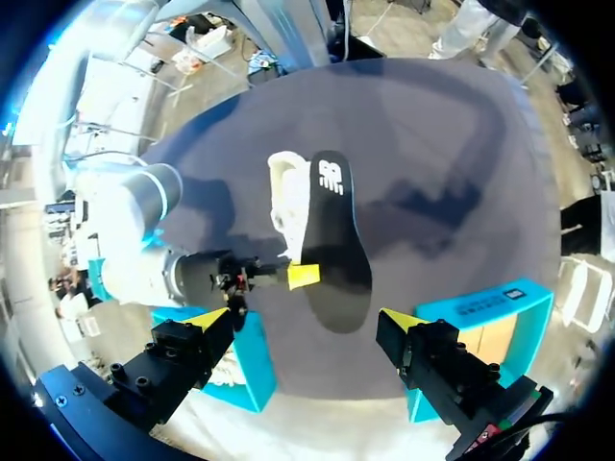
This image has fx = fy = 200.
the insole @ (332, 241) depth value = 248 mm
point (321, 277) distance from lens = 250 mm
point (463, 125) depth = 331 mm
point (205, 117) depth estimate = 528 mm
